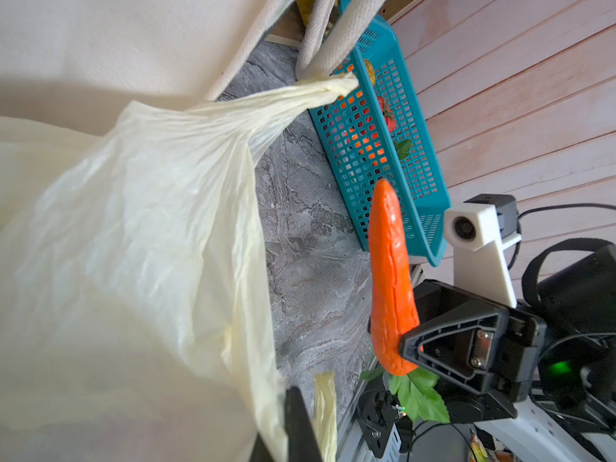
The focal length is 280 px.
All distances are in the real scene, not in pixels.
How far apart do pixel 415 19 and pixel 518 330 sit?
566mm

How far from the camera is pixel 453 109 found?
58.3 cm

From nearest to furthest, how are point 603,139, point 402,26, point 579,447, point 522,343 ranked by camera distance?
1. point 522,343
2. point 579,447
3. point 603,139
4. point 402,26

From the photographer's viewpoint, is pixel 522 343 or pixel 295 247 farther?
pixel 295 247

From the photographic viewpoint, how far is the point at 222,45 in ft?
0.353

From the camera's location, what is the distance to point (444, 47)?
56.3 cm

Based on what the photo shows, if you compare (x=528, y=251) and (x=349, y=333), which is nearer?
(x=349, y=333)

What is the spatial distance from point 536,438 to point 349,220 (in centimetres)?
30.9

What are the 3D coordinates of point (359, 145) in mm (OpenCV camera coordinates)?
(69, -110, 404)

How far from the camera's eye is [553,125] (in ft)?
1.715

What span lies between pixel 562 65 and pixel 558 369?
0.464 m

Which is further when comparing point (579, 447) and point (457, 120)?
point (457, 120)

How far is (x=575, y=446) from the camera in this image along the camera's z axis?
28.4 centimetres

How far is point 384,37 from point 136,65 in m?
0.522

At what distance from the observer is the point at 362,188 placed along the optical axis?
0.430 metres

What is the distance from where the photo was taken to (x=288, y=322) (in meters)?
0.300

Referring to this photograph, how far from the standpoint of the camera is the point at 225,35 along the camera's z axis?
10.5 cm

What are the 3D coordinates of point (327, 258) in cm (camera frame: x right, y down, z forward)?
(2.4, 3.6, 38.7)

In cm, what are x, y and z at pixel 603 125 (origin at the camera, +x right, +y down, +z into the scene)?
(46.2, -15.4, 49.7)

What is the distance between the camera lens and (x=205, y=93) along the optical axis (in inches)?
4.57

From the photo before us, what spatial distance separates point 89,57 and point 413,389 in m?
0.291

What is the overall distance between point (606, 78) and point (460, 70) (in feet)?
0.651

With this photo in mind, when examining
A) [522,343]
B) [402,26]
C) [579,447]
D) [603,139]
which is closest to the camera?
[522,343]
